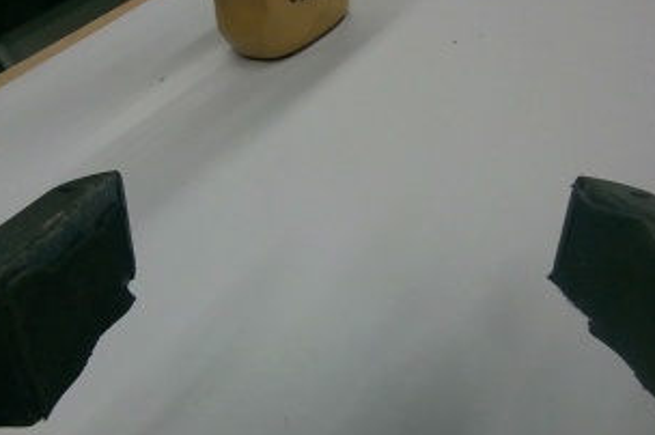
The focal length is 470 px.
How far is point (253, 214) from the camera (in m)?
0.193
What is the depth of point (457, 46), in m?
0.244
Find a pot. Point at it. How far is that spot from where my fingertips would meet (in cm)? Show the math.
Where the fingertips would meet: at (330, 193), depth ≈ 10.8 cm
Pot: at (279, 3), depth ≈ 25.6 cm
Forward = object depth - fingertip depth = 25.6 - 10.8 = 14.8 cm
Right of the fingertips ≈ -2.2 cm
Down from the fingertips ≈ -11.1 cm
Total distance = √(forward² + right² + down²) = √(14.8² + (-2.2)² + (-11.1)²) = 18.6 cm
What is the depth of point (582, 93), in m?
0.196
